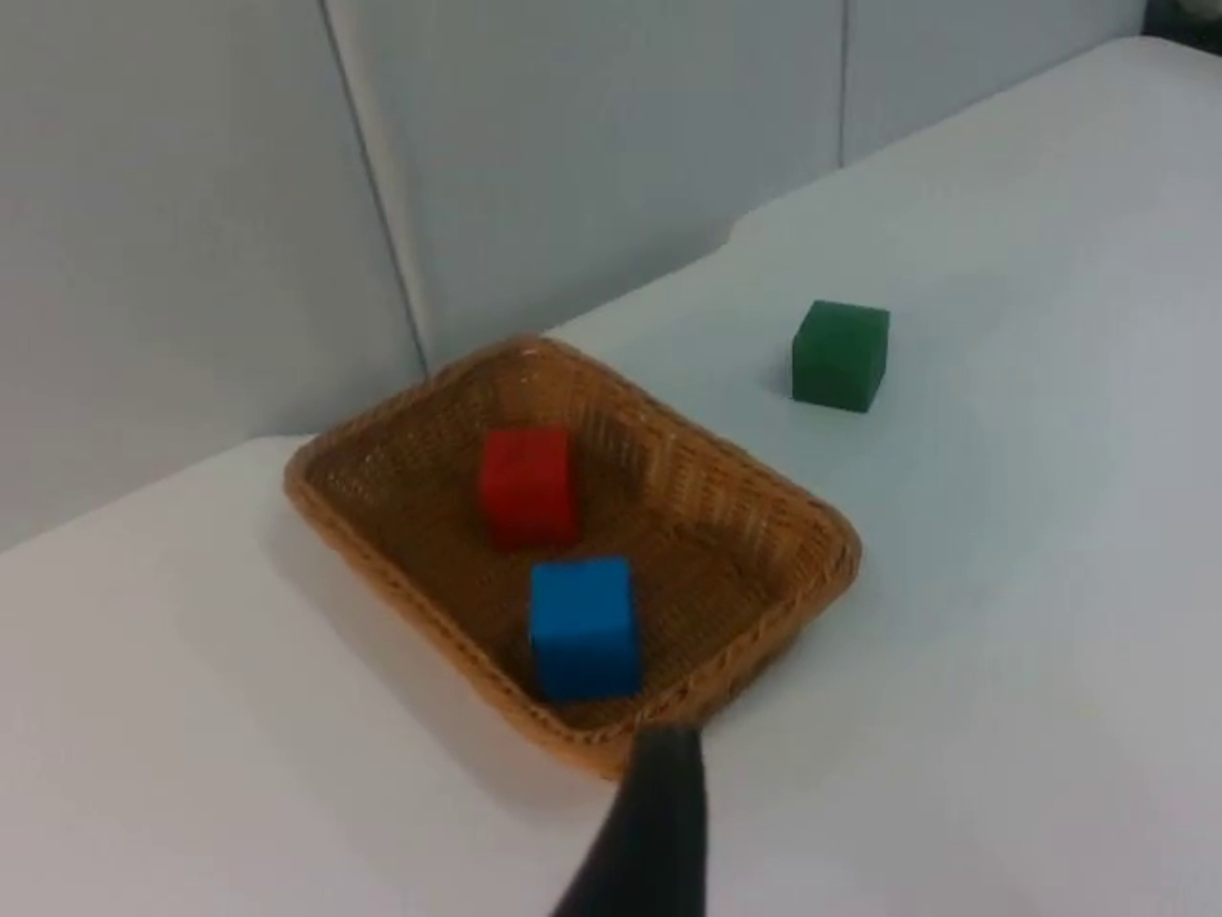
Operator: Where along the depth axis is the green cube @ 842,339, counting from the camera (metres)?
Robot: Roughly 0.723 metres.
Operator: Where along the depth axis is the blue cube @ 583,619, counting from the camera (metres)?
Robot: Roughly 0.554 metres.
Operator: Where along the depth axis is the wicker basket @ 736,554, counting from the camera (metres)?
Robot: Roughly 0.639 metres.
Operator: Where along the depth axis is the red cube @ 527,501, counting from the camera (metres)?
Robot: Roughly 0.638 metres.
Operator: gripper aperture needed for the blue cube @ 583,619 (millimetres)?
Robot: My estimate is 49 millimetres.
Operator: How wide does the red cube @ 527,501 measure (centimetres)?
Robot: Something like 5.1 centimetres.
